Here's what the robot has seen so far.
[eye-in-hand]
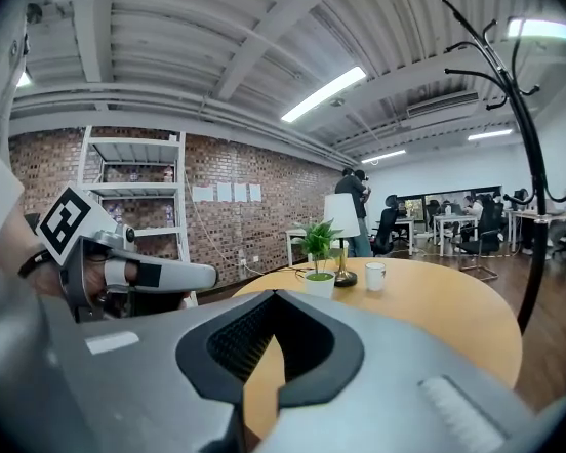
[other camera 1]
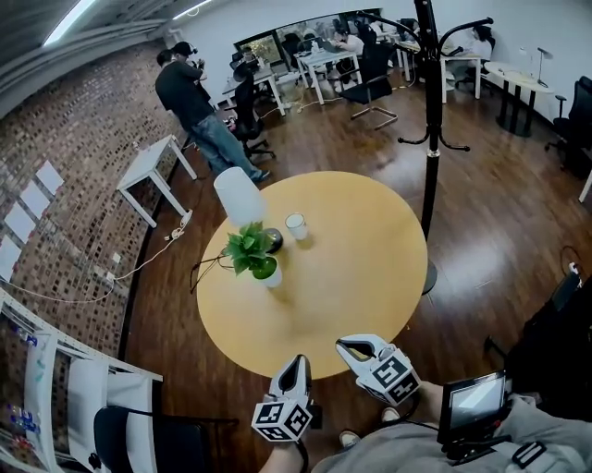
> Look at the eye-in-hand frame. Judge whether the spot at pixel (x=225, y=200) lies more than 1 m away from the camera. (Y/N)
Y
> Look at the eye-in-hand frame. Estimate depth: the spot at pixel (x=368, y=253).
~2.05 m
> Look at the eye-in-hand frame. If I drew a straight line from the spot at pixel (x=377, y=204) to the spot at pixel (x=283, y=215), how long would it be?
~3.39 m
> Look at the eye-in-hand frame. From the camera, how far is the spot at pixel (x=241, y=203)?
~2.42 m
